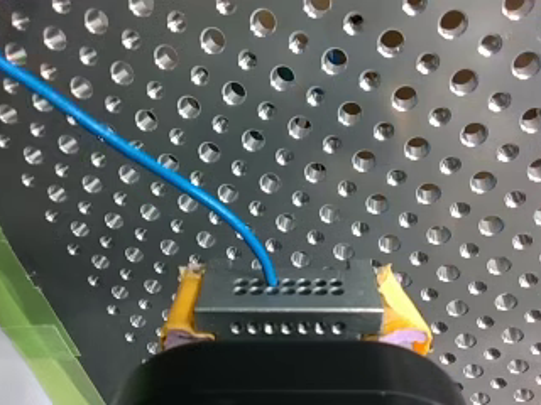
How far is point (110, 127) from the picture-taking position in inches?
8.44

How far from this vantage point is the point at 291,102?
7.60 inches

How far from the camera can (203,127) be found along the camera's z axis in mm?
206

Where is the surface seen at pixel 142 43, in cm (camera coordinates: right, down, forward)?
(-4.8, -6.0, 19.3)

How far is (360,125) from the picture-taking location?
0.192m

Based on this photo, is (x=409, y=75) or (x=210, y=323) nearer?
(x=210, y=323)

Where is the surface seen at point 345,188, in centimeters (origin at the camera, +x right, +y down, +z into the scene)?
(3.1, -0.6, 20.9)

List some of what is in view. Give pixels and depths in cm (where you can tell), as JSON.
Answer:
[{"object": "connector", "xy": [286, 296], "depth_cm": 11.3}, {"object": "thin blue cable", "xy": [127, 147]}, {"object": "perforated table", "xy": [465, 169], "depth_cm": 19.2}]

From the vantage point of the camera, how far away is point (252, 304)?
4.37 inches

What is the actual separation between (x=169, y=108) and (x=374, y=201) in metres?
0.091

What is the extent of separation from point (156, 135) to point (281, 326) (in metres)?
0.126

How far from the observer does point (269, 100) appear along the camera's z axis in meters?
0.194

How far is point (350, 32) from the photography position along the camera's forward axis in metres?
0.176

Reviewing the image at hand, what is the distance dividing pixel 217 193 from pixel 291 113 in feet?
0.164

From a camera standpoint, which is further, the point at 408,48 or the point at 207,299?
the point at 408,48

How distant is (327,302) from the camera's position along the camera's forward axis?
0.364 ft

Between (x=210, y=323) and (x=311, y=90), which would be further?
(x=311, y=90)
